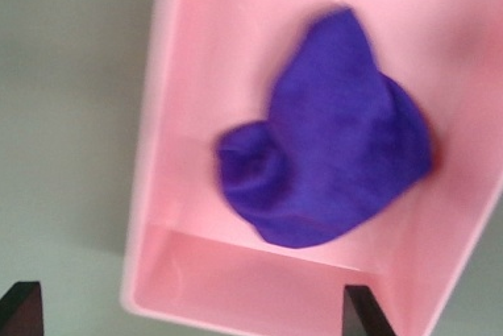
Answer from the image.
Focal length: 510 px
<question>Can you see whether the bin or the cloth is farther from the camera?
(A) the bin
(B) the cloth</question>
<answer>(B) the cloth</answer>
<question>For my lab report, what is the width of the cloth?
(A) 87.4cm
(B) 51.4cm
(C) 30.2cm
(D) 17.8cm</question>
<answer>(D) 17.8cm</answer>
